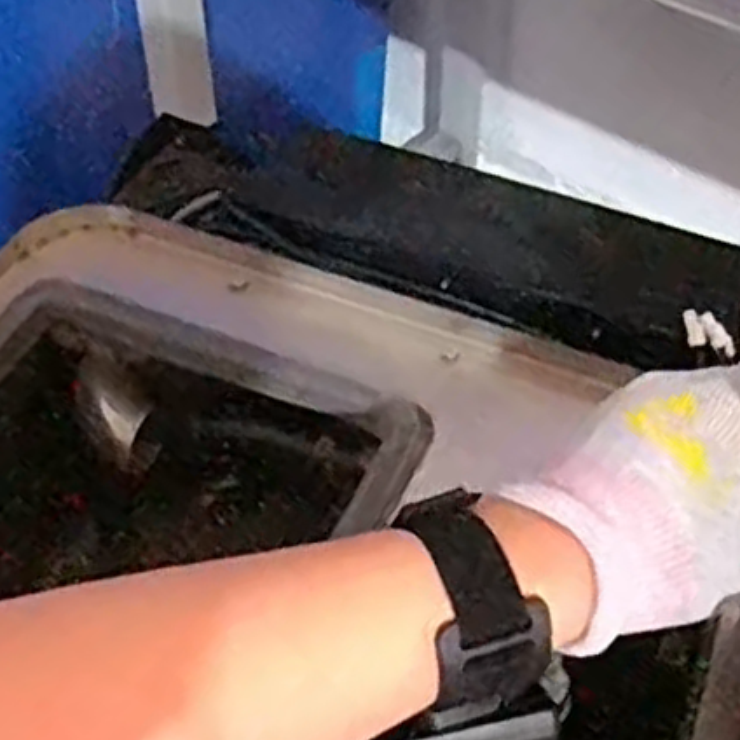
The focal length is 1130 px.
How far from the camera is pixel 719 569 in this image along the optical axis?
349mm

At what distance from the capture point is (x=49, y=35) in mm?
919

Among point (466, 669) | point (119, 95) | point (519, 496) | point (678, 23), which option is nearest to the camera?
point (466, 669)

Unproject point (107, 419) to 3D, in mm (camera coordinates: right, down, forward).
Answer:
(-118, 22, 521)

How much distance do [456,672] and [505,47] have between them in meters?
1.183

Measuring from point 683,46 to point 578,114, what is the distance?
16.3 cm

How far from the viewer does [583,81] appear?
139.3cm

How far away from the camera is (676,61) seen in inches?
52.59

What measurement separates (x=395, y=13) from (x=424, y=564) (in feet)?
3.812

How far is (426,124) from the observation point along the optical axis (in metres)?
1.476

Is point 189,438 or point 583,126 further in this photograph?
point 583,126

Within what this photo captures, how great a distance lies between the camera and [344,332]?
1.720 ft

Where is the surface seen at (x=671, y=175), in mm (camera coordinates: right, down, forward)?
(389, -251, 1421)

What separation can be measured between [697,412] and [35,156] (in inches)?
29.67

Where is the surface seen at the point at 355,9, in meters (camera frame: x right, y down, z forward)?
(-0.019, -0.444, 1.365)

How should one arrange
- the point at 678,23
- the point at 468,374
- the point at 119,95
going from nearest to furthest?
the point at 468,374 → the point at 119,95 → the point at 678,23

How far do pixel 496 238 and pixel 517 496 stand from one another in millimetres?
246

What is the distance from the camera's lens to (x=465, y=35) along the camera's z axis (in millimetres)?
1391

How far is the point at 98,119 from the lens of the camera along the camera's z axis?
0.977 m

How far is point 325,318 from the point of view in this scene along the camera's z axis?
52.8 cm

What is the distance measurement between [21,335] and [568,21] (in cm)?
100.7

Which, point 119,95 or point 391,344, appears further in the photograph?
point 119,95

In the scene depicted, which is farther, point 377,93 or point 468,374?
point 377,93
